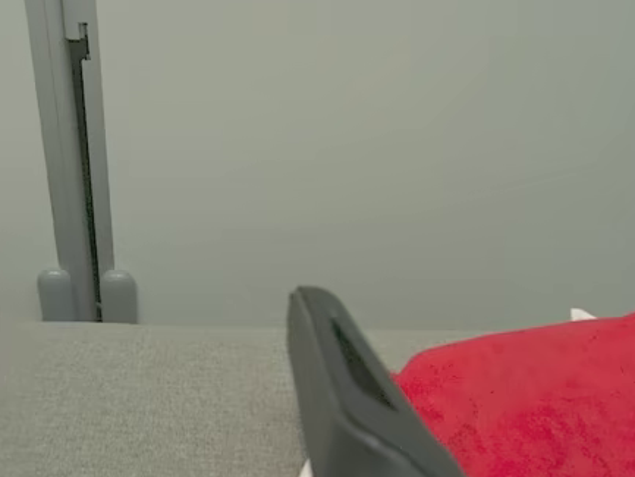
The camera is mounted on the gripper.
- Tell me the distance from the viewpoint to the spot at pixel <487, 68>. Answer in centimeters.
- Around 69.9 centimeters
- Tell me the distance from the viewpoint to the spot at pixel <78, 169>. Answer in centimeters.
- Around 71.8 centimeters
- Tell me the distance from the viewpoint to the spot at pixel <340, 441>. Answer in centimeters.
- Around 8.9 centimeters
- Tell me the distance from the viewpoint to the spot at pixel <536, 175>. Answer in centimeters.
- Around 75.5 centimeters
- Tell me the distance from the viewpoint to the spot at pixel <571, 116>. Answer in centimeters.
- Around 72.6 centimeters
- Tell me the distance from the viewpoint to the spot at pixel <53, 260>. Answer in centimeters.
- Around 76.0 centimeters
